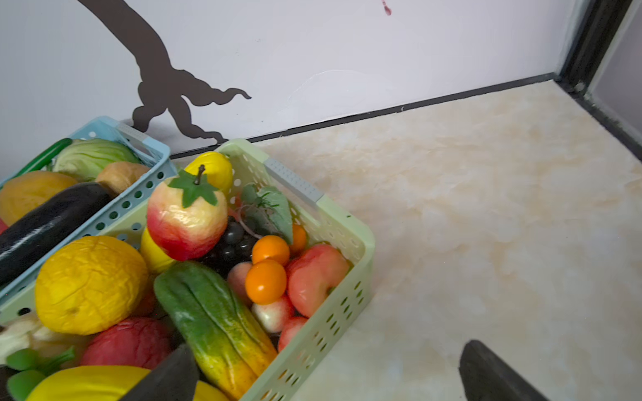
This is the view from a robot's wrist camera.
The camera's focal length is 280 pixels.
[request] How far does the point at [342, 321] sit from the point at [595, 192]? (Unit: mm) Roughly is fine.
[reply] About 273 millimeters
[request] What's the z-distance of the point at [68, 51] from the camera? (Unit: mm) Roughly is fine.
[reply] About 399 millimeters
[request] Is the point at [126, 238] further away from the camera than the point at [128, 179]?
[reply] No
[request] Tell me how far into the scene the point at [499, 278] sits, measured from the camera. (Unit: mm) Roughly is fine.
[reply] About 238 millimeters
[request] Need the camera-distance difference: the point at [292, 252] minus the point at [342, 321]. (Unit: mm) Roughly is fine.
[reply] About 50 millimeters
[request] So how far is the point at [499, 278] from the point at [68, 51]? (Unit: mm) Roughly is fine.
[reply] About 596 millimeters
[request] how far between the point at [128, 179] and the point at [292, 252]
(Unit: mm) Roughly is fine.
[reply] About 217 millimeters
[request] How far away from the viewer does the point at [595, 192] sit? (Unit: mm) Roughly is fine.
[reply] About 265 millimeters
